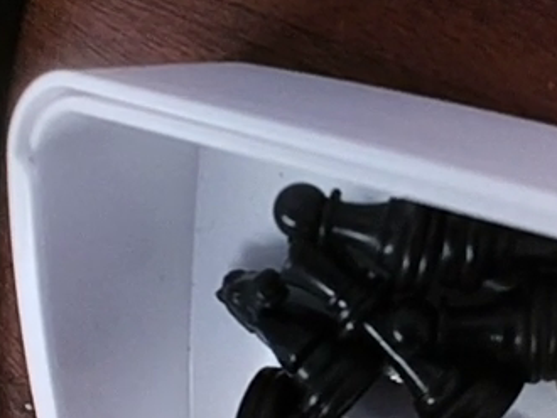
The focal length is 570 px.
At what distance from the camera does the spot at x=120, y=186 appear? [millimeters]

Estimated at 84 millimeters.

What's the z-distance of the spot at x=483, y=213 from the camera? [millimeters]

About 43 millimeters.

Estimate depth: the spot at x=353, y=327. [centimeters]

It's roughly 8.2 centimeters from the lens.

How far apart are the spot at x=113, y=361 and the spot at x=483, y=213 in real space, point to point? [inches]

About 2.8 inches, straight-line.

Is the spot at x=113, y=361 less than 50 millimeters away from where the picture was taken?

No.

